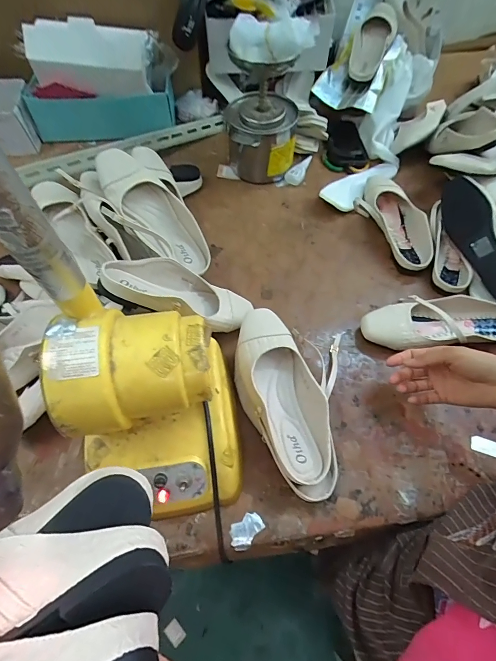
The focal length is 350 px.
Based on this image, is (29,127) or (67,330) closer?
(67,330)

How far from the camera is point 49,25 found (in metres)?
0.664

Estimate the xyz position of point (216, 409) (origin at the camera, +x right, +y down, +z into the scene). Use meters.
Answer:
(-0.038, 0.094, 0.417)

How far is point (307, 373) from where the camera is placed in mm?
457

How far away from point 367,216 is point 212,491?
0.542 meters

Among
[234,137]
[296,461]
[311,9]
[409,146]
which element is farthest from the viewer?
[311,9]

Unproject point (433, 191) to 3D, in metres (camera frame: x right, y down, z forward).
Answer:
(0.387, -0.291, 0.731)

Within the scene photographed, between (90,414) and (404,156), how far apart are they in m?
0.771

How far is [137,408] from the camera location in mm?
342

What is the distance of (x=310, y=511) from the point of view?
0.438 m

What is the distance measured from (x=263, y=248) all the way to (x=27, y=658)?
0.589 meters

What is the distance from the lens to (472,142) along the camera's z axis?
63.2 cm

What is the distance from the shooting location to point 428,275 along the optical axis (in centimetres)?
59.4

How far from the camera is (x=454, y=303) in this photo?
537mm

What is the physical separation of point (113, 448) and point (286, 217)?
20.10 inches

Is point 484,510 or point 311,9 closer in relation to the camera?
point 484,510

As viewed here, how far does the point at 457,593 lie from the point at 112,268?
485 mm

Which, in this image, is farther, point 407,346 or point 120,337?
point 407,346

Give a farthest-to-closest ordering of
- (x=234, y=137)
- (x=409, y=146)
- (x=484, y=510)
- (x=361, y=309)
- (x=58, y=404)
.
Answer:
(x=409, y=146), (x=234, y=137), (x=361, y=309), (x=484, y=510), (x=58, y=404)

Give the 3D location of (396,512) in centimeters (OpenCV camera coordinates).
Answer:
(18.3, 22.5, 43.2)

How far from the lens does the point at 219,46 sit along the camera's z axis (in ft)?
2.428

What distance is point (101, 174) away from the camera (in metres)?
0.561

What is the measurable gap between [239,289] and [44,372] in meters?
0.348
